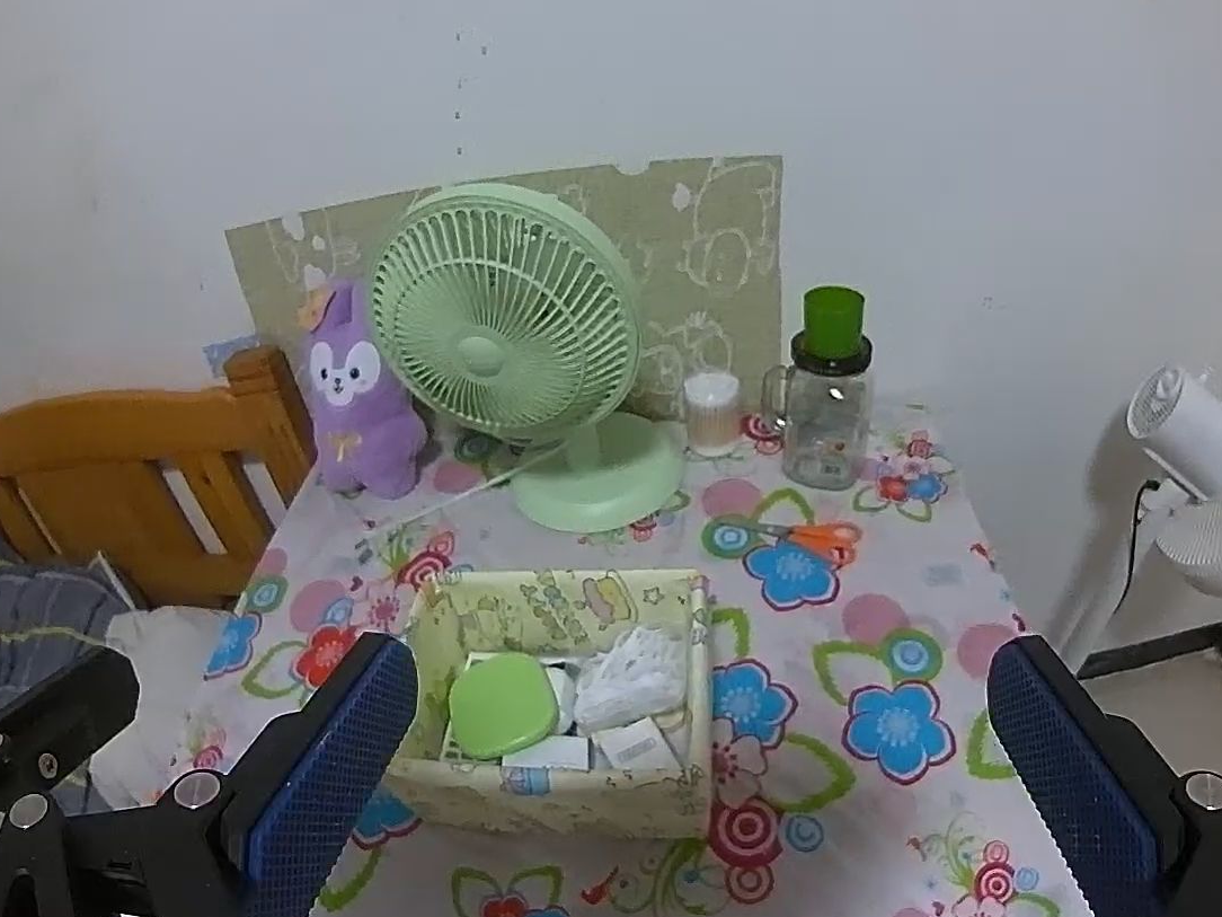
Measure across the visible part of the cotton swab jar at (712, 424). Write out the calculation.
Physical span ≈ 8.7 cm
Opposite edges: (709, 370), (714, 456)
Span in pixels = √((714 − 709)² + (456 − 370)²) = 86 px
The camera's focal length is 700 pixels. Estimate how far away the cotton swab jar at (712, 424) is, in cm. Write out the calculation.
Depth = focal length × physical span ÷ span in pixels = 700 × 8.7 ÷ 86 = 70.8 cm
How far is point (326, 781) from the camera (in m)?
0.073
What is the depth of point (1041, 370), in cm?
75.8
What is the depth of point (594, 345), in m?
0.472
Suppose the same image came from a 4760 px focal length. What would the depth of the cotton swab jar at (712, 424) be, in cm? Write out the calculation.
Depth = focal length × physical span ÷ span in pixels = 4760 × 8.7 ÷ 86 = 481.5 cm
